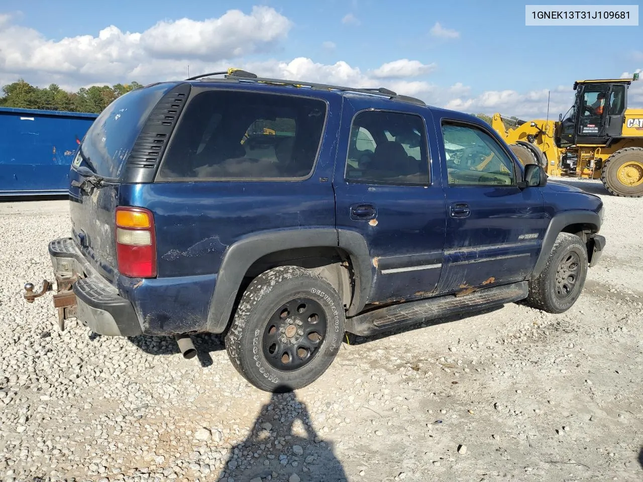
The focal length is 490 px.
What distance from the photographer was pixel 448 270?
3957 millimetres

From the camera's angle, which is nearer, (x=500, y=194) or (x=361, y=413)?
(x=361, y=413)

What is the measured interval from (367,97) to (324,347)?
1.87 meters

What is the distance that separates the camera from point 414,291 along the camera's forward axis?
3863 mm

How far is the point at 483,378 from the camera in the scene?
3715 mm

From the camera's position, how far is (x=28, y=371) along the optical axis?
3.43m

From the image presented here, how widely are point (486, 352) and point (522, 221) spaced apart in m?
1.19

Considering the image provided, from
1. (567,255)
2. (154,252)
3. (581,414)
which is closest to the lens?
(154,252)

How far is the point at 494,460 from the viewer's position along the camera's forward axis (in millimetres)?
2783

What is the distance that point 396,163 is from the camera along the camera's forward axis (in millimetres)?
3680

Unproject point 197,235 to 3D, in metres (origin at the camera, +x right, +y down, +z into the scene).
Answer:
(-0.70, -0.03, 2.80)

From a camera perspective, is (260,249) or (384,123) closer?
(260,249)

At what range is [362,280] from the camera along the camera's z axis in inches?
138

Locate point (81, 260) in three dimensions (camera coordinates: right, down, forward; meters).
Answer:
(-1.70, 0.14, 3.49)

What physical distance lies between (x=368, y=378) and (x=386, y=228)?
1114 millimetres

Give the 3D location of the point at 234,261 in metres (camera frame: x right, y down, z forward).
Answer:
(-0.52, 0.12, 2.94)

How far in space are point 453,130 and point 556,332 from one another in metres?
2.18

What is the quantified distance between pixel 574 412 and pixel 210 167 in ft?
9.36

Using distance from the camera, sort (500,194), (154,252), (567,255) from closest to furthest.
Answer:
(154,252), (500,194), (567,255)

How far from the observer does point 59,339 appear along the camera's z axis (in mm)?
3926

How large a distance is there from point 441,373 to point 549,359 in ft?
3.34

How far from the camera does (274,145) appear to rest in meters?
3.17
